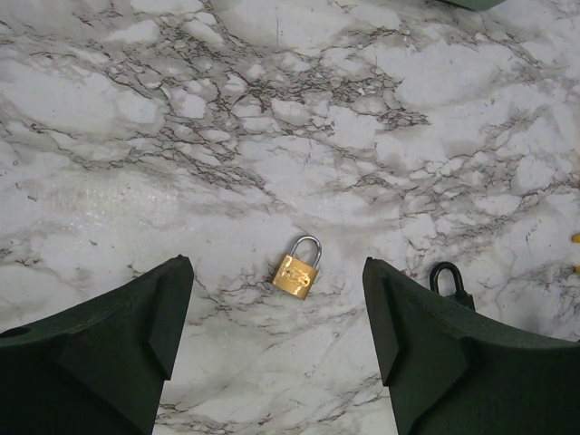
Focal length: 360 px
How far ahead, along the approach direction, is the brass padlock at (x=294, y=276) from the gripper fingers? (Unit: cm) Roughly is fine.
9 centimeters
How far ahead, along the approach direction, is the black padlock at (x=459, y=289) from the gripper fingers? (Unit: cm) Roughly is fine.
11 centimeters
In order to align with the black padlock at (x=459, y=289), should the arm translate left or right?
Right
